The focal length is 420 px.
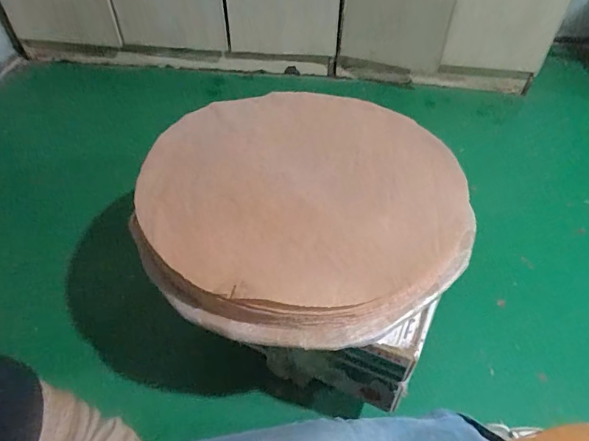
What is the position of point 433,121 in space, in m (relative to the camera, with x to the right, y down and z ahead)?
(0.466, -0.331, 1.410)

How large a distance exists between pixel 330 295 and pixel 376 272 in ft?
0.254

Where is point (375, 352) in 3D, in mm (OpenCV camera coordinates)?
(115, 186, 596)

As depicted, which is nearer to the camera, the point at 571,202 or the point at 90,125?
the point at 571,202

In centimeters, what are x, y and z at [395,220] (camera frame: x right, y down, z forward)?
(15.5, 0.0, 64.7)

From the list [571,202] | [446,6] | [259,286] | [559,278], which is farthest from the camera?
[446,6]

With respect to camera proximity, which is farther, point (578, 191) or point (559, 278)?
point (578, 191)

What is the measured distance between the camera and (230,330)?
59.2cm

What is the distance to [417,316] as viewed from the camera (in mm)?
608

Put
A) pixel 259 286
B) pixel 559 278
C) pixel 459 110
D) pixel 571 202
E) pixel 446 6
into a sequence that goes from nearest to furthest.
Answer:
1. pixel 259 286
2. pixel 559 278
3. pixel 571 202
4. pixel 446 6
5. pixel 459 110

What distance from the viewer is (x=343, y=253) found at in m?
0.611

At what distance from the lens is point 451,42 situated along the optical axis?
1.399 metres

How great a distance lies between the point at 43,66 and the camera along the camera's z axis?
139.3 cm

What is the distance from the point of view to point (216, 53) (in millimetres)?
1446

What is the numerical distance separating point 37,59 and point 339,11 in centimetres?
100.2

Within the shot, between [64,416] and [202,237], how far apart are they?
1.135 feet

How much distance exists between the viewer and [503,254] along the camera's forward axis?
107.2 cm

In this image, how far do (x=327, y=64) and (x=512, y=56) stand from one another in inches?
24.32

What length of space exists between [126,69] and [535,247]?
4.506 ft

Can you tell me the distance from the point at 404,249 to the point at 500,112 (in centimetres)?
105.1

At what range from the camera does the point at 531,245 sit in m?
1.077

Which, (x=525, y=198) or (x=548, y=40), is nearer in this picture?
(x=525, y=198)

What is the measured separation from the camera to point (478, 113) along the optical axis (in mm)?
1425
